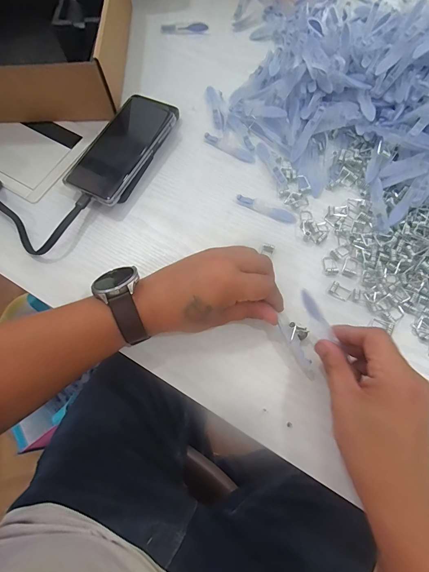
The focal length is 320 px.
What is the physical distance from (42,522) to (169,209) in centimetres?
40.1

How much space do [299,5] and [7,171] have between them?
0.51 metres

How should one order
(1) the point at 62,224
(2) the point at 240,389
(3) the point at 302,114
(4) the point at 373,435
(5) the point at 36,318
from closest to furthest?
(4) the point at 373,435 < (5) the point at 36,318 < (2) the point at 240,389 < (1) the point at 62,224 < (3) the point at 302,114

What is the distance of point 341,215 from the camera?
0.38 meters

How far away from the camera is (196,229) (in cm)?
38.8

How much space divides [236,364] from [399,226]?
0.25 m

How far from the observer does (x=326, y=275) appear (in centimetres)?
36.2

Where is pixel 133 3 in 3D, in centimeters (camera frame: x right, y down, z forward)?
(-13.6, -47.8, 53.7)

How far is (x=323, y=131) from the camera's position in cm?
41.8

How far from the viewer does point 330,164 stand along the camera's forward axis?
1.335 ft

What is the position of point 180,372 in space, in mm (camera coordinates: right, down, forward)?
(-36, 90, 329)

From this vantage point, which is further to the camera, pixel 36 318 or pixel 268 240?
pixel 268 240

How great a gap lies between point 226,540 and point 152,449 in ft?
0.50

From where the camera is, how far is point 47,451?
0.45m

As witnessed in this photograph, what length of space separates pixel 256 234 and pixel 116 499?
372 millimetres

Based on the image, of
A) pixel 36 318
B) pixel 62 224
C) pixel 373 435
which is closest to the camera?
pixel 373 435

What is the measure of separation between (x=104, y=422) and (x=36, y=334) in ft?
0.77

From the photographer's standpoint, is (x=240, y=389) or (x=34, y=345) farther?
(x=240, y=389)

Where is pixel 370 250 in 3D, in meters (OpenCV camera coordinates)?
(0.179, -0.041, 0.364)

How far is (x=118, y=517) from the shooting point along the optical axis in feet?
1.26

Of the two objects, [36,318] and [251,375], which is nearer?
[36,318]

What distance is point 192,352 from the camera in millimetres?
334

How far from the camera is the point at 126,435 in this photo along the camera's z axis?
1.449 feet
